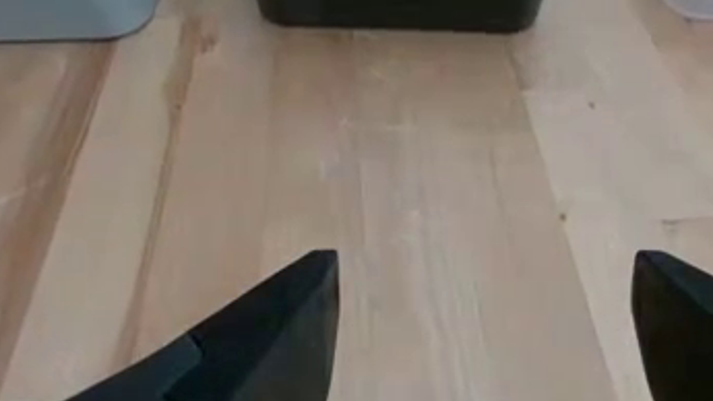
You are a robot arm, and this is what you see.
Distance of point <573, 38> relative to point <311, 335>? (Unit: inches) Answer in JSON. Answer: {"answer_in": 14.3}
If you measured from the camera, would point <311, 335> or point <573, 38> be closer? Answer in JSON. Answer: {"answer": "point <311, 335>"}
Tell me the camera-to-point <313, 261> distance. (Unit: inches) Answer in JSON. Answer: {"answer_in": 4.0}
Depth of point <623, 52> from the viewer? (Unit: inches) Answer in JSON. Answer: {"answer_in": 15.4}
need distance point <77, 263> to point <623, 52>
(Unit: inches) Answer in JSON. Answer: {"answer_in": 12.6}
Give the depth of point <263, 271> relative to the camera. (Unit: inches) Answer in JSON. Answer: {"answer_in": 11.8}
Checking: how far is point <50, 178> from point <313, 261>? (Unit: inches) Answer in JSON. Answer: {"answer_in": 11.0}
